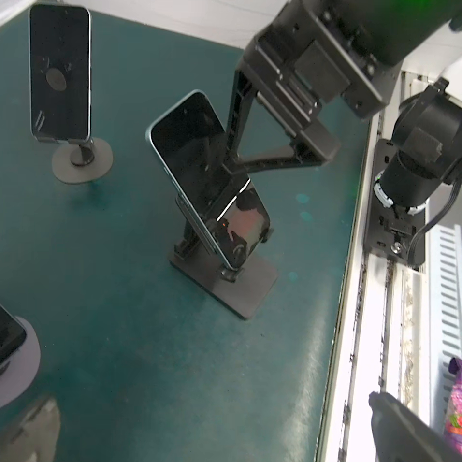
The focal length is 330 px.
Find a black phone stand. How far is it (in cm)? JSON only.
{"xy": [240, 295], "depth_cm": 35.4}
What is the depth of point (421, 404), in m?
0.309
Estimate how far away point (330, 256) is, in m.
0.391
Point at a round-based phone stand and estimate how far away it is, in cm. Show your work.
Location: (82, 160)
Endpoints: (52, 167), (112, 155)
Span in pixels = sqrt((112 - 52)**2 + (167 - 155)**2) = 61 px
Physical span ~ 8.1 cm
Distance = focal length * physical span / span in pixels = 330 * 8.1 / 61 = 43.8 cm
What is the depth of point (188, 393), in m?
0.306
